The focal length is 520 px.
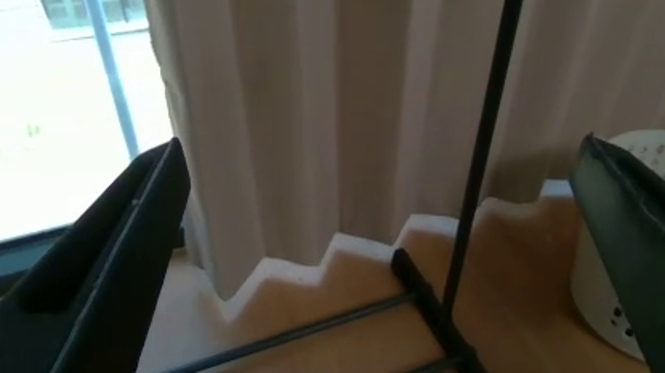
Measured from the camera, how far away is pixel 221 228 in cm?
99.9

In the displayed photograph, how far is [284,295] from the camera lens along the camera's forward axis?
1.14 metres

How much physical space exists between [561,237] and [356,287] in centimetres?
53.4

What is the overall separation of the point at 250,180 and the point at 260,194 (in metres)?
0.04

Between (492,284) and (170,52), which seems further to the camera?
(492,284)

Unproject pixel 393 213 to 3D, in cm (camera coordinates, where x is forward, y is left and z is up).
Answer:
(114.9, -13.4, -5.8)

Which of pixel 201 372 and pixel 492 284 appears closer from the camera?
pixel 201 372

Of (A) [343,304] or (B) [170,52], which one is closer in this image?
(B) [170,52]

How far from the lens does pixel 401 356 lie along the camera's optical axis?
102.4 cm

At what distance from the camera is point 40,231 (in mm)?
1181

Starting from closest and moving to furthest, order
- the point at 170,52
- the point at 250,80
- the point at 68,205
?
the point at 170,52 → the point at 250,80 → the point at 68,205

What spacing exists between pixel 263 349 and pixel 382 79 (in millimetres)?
564

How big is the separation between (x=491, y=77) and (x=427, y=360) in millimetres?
575

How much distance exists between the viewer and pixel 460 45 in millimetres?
1006

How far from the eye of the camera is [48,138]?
1.06 meters

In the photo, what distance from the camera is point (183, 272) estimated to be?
1179 mm

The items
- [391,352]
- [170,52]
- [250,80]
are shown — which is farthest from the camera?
[391,352]

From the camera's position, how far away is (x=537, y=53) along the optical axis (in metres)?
1.07

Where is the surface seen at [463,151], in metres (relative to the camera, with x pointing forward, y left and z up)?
(1.151, -0.290, 0.079)

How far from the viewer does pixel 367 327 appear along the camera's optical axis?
107.4 cm

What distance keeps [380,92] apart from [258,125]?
232mm

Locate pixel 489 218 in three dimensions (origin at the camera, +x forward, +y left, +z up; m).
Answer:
(1.334, -0.401, -0.081)

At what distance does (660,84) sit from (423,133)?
0.66 m
